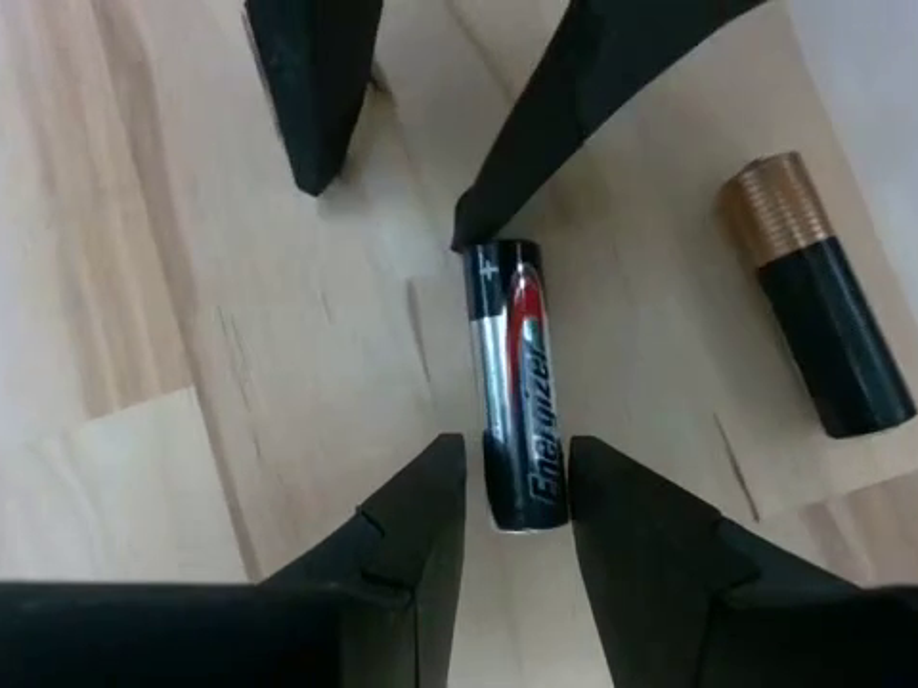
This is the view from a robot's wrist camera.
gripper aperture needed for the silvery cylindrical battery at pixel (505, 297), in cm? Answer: 1.2 cm.
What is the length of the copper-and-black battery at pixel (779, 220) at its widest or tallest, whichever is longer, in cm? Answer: 4.9 cm.
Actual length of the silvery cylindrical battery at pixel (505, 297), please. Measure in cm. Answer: 4.8 cm.
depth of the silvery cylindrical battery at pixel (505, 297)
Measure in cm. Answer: 10.4 cm.
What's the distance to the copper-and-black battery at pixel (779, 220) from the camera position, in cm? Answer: 10.5 cm.
